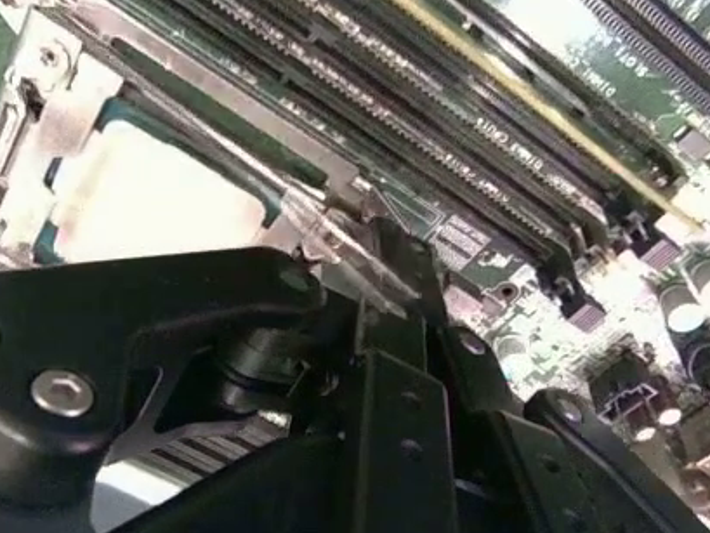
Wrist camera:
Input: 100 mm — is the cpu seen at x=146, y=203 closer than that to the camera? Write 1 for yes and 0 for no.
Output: 0
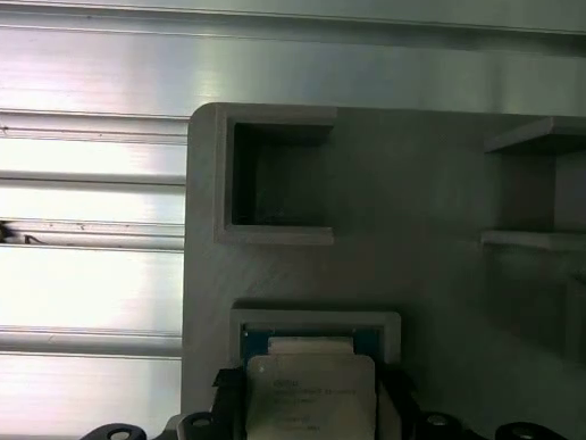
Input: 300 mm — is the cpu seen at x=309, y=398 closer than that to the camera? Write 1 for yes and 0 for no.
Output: 1
